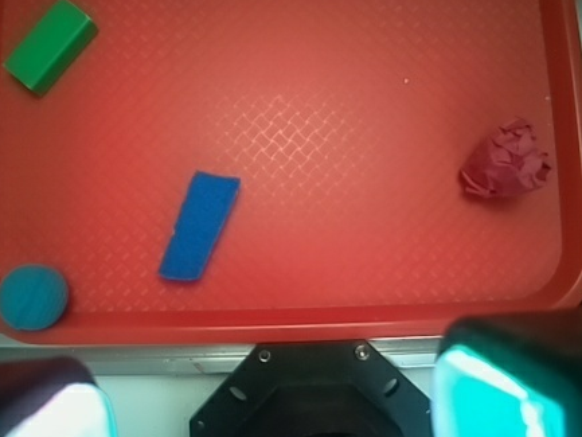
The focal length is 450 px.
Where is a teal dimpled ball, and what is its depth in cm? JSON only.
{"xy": [35, 296], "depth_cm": 25.7}
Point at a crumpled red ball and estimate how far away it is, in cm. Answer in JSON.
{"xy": [507, 162], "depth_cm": 25.7}
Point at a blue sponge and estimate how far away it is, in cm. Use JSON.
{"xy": [202, 227], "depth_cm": 26.6}
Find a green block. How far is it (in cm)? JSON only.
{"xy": [49, 46], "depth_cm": 27.4}
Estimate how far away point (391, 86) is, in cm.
28.9
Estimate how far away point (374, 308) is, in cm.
27.7
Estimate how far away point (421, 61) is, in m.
0.291
